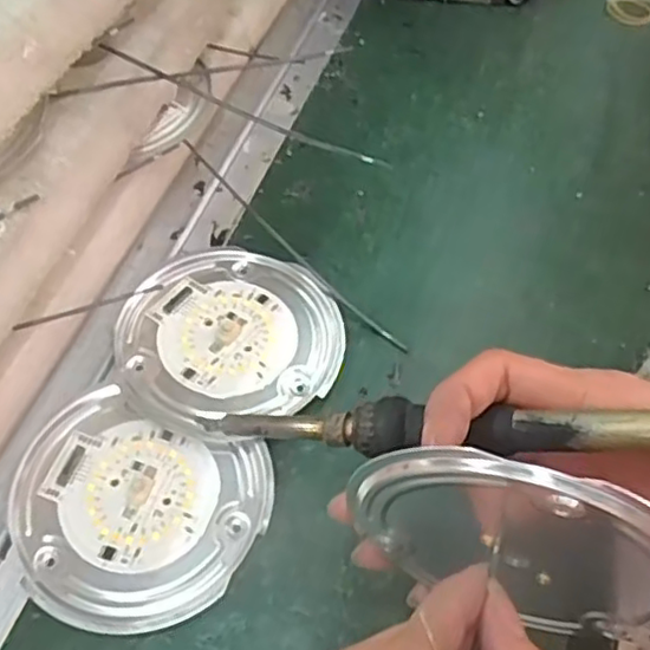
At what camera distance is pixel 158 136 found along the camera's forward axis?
375 millimetres

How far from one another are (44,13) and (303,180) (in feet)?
0.533

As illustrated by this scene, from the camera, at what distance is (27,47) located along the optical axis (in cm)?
28.5

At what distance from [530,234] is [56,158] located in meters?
0.238

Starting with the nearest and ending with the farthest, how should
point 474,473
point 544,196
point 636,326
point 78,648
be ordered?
point 474,473 → point 78,648 → point 636,326 → point 544,196

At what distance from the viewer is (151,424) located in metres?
0.321

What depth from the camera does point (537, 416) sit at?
236 millimetres

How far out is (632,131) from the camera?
438 mm

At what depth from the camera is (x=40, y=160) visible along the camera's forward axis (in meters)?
0.304

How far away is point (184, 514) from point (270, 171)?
201mm

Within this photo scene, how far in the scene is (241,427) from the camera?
0.281 meters

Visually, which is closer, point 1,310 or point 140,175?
point 1,310

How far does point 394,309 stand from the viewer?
14.29 inches

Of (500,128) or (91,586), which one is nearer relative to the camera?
(91,586)

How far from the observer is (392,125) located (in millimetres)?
437

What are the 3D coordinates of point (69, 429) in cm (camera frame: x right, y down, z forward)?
(-11.1, 4.5, 32.1)

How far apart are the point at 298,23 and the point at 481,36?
0.121 meters

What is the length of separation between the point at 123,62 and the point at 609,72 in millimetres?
305

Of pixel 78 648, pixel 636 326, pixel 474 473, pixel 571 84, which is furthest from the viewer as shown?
pixel 571 84

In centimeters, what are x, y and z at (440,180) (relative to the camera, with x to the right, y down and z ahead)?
(6.4, -8.1, 40.9)

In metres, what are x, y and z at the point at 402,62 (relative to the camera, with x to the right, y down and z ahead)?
(0.049, -0.168, 0.468)

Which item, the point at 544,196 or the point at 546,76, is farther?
the point at 546,76

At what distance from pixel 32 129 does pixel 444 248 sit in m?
0.205
